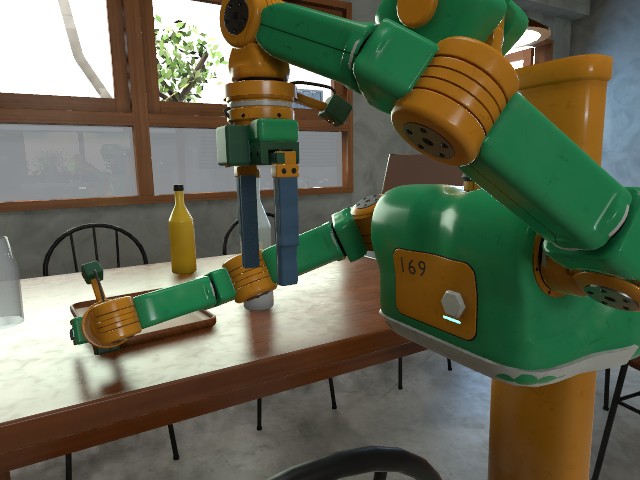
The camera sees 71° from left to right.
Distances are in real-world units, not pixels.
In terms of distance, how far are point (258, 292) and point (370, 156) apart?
2.361m

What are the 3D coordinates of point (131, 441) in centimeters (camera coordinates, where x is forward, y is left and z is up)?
(173.9, 72.9, -77.9)

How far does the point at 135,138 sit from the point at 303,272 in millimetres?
1804

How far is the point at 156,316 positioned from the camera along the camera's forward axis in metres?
0.612

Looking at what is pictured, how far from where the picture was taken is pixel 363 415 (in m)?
1.886

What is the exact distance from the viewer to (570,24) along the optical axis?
12.357 feet

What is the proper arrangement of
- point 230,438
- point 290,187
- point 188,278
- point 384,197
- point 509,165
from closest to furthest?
point 509,165
point 290,187
point 384,197
point 188,278
point 230,438

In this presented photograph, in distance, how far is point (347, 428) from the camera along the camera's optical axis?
1.795m

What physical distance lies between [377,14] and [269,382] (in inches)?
24.39

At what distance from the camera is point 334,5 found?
103.53 inches

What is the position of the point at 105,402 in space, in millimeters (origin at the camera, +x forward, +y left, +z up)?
(603, 288, -218)

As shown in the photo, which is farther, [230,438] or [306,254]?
[230,438]

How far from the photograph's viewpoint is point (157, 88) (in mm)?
2244

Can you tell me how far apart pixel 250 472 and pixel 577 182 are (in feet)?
5.043

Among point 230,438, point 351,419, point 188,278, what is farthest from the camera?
point 351,419

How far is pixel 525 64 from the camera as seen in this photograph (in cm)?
383.3

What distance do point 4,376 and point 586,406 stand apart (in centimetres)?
83.9

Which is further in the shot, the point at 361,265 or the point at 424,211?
the point at 361,265

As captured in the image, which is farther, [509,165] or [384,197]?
[384,197]

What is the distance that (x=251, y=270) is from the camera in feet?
2.240

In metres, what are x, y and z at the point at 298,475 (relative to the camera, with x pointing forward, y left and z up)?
(0.293, 0.014, -0.153)

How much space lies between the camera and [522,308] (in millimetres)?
440

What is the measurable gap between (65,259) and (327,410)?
140.1 cm
